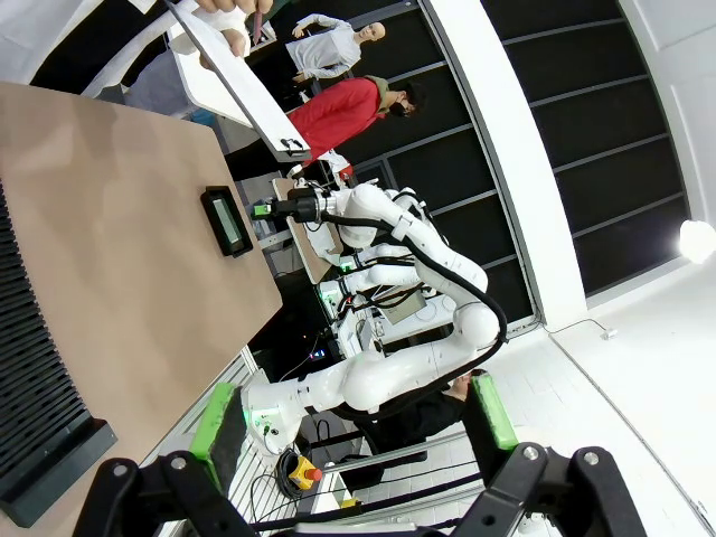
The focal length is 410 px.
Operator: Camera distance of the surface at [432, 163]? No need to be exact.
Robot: about 191 in
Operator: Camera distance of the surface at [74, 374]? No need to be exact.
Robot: about 16 in
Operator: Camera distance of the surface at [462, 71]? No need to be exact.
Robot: about 166 in
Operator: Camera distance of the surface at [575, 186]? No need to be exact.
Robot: about 182 in
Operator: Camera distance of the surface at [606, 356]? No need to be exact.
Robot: about 151 in
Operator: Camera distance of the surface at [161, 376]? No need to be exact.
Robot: about 23 in
